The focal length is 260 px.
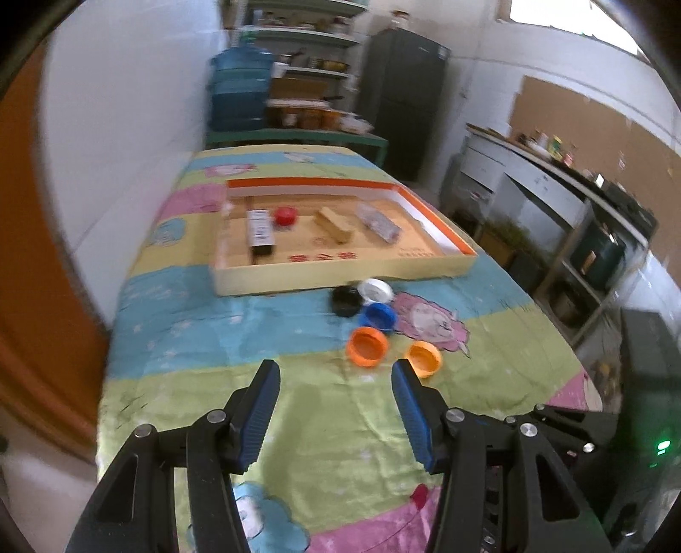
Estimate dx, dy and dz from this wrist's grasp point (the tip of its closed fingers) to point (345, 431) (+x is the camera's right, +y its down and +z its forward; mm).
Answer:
(6, 53, 25)

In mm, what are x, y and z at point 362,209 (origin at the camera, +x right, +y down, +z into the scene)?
(36, -122, 347)

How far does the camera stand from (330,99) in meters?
1.714

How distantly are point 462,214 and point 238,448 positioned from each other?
179.4 cm

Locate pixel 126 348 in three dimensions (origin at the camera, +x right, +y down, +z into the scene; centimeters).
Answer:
(-17.3, 4.2, 16.0)

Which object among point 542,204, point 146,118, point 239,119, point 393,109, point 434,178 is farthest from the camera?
point 434,178

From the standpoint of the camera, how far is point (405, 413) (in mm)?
95

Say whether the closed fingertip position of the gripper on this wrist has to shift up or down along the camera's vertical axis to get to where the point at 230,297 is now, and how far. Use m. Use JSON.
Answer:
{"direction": "up", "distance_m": 0.035}

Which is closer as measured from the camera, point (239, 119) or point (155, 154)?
point (155, 154)

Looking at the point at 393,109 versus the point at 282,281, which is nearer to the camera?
the point at 282,281

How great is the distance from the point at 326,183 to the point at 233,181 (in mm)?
152

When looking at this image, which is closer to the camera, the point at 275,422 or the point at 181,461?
the point at 181,461

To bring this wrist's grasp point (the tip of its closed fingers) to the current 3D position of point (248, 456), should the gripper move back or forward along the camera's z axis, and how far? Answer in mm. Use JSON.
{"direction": "back", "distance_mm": 62}

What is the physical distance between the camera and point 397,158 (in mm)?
2060

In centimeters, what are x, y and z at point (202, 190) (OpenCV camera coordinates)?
(-23.5, -18.6, 38.6)

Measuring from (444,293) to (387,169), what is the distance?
85.91 inches

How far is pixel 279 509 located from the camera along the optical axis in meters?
0.109

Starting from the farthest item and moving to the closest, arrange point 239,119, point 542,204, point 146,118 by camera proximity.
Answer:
point 542,204 → point 239,119 → point 146,118

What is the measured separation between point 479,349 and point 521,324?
0.323 feet

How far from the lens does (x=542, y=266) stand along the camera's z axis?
3.317 ft

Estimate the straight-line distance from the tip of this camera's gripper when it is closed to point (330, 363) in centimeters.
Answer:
6.3

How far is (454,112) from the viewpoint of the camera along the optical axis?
5.700 ft

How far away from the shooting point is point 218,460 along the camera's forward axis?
0.055 m

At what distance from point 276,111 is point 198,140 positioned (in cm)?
42.4

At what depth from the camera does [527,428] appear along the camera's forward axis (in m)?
0.061

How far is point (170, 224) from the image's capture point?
0.296 meters

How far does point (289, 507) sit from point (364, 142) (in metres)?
1.247
